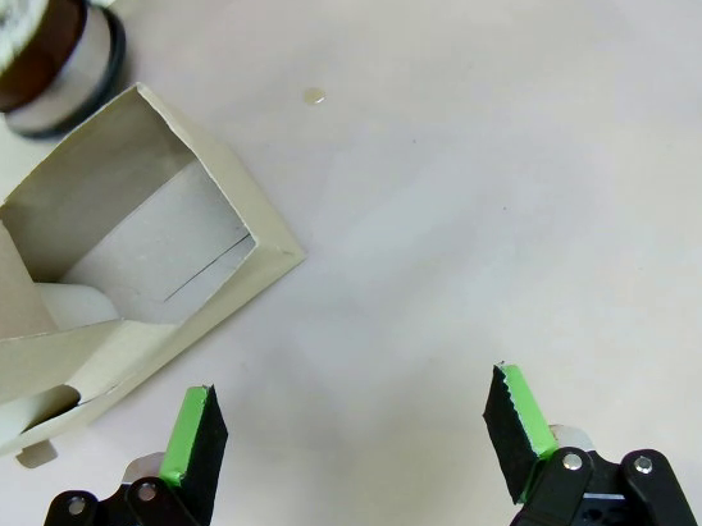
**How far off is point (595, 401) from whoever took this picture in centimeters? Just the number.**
22.6

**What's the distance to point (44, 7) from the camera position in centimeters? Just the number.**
16.3

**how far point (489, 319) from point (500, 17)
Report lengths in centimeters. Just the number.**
17.9

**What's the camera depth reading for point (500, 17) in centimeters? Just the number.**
24.5

